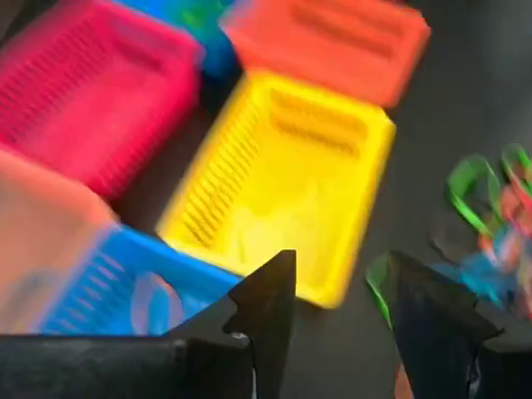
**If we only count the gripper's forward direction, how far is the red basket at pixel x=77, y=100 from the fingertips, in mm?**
Around 236 mm

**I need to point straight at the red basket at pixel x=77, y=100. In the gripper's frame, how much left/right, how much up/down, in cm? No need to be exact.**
Left: 22 cm, up: 3 cm

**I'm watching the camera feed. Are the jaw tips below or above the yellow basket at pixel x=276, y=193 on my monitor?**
Below

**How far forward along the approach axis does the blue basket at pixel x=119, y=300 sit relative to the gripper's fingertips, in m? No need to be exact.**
Around 0.11 m

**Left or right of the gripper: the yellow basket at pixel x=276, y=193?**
Left

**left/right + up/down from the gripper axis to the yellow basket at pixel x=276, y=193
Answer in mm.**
Left: 39 mm, down: 39 mm

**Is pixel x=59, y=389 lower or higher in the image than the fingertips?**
Lower

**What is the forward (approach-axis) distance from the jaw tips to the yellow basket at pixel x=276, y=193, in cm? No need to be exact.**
Around 19 cm

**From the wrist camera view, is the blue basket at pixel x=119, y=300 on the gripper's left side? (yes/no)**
Yes

